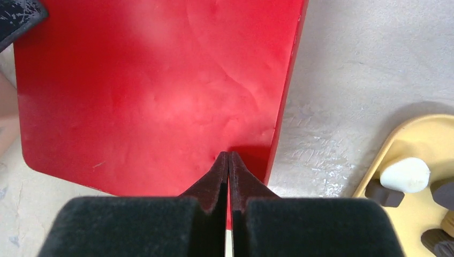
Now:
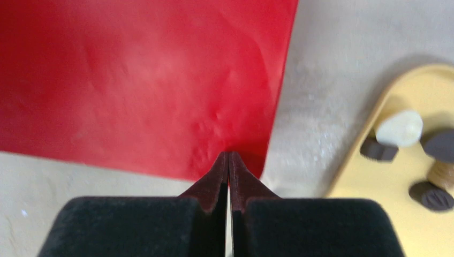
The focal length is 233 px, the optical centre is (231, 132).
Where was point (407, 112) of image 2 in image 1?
[413, 158]
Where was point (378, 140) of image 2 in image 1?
[382, 183]
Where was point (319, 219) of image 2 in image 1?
on the gripper
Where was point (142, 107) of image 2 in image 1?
[155, 145]
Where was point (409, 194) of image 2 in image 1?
[422, 241]
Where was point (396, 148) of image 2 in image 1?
[402, 193]
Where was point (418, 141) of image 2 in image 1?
[427, 188]
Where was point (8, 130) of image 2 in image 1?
[46, 157]
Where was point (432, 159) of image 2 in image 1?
[444, 208]
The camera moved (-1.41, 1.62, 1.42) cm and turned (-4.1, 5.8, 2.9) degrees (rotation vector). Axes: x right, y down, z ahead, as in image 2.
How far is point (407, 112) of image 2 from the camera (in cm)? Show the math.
In image 1: (413, 158)
Lens distortion: small
With the camera's turn undone = (413, 158) rotated by (4.1, -5.8, -2.9) degrees = (378, 132)
Disparity in x = 378 - 407 = -29 px
Pixels from centre = 378 - 231 = 147 px
Depth = (focal length · move right - pixels from centre · move ahead) / disparity = (233 · (-1.41) - 147 · 1.42) / (-29) = (-328.53 - 208.74) / (-29) = -537.27 / (-29) = 18.5 cm
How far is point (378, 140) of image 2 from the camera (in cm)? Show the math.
In image 1: (382, 183)
Lens distortion: small
With the camera's turn undone = (382, 183) rotated by (4.1, -5.8, -2.9) degrees = (351, 157)
Disparity in x = 351 - 378 = -27 px
Pixels from centre = 351 - 231 = 120 px
Depth = (focal length · move right - pixels from centre · move ahead) / disparity = (233 · (-1.41) - 120 · 1.42) / (-27) = (-328.53 - 170.4) / (-27) = -498.93 / (-27) = 18.5 cm
